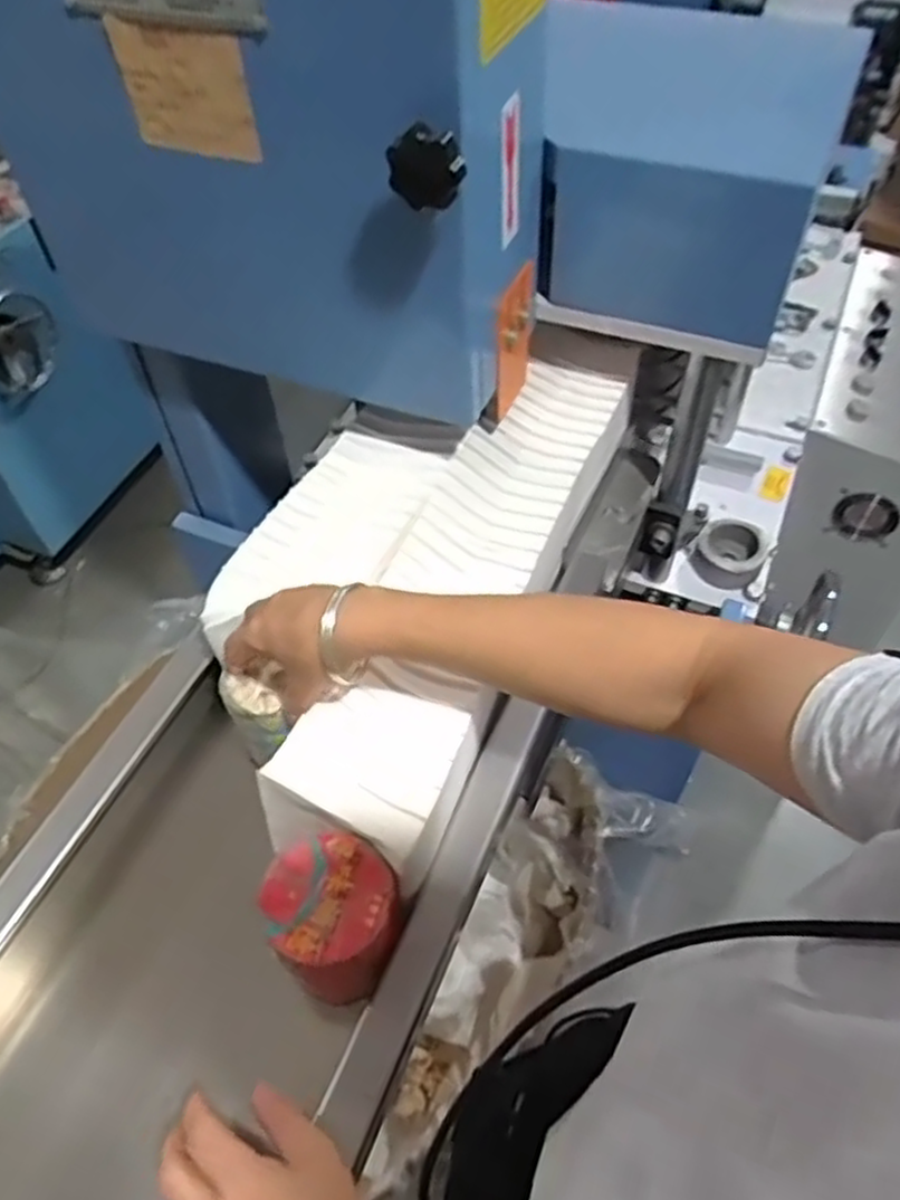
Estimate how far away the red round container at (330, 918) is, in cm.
54.8
